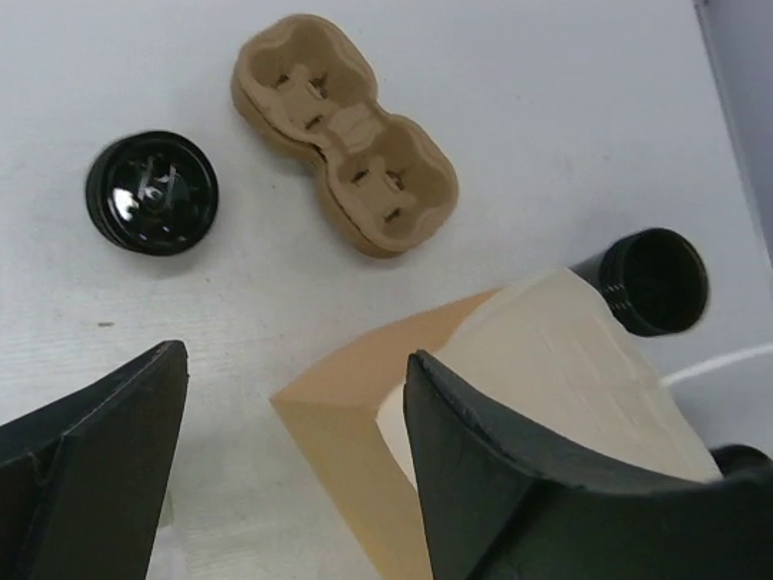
Nudging the lidless black cup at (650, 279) so it sits further from the image's vertical centre line means moving it which way, left or right? Right
To shift a digital zoom from framing the brown pulp cup carrier to framing the lidless black cup, which horizontal direction must the view pan in the image, left or right? Right
When shrinking the frame from the right edge only, which survives the crop longest, the brown pulp cup carrier or the lid? The lid
If each object's y is its pixel distance from the top edge of the image, which is nearer zero, the lidless black cup or the lid? The lid
